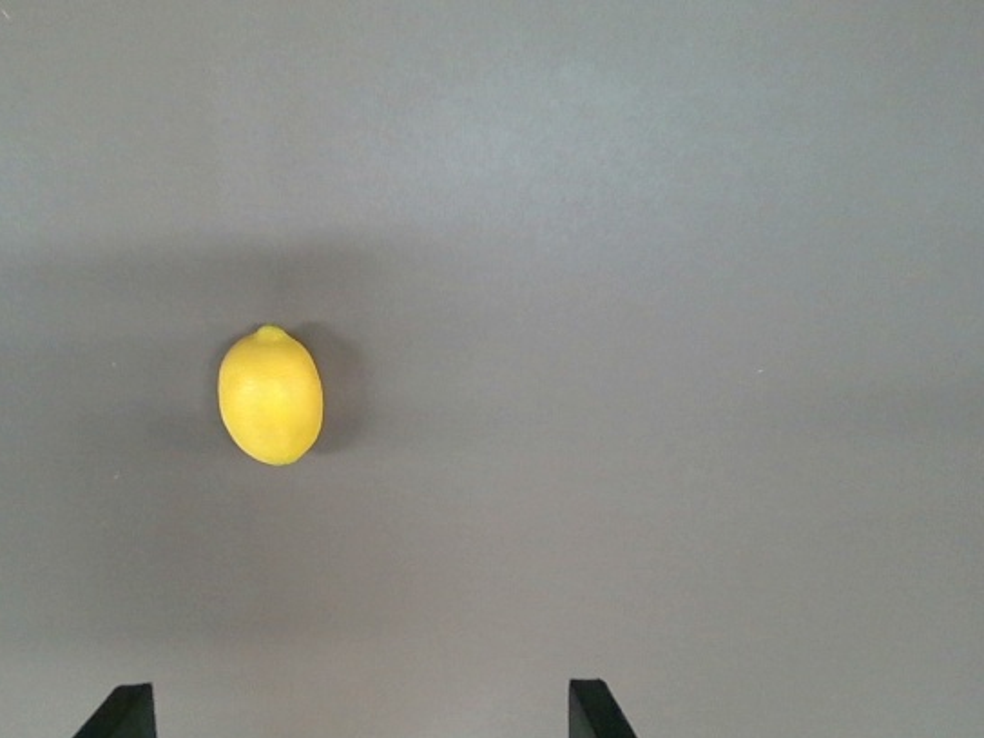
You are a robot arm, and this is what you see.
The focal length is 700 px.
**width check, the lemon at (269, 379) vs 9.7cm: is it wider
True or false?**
false

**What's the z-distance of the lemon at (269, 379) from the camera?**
Approximately 426mm.

